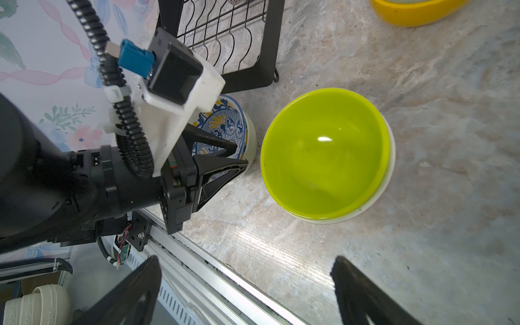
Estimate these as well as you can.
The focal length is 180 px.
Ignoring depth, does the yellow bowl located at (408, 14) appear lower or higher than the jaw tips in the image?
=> higher
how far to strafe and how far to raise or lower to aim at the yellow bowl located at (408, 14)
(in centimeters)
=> right by 15.6, then up by 12.9
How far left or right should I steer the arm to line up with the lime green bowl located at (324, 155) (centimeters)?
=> right by 8.4
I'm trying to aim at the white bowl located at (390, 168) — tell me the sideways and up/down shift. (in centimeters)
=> right by 10.8, then up by 2.1
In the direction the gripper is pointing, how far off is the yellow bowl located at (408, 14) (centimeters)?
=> 16.0
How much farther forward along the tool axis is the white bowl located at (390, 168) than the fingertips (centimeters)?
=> 6.1
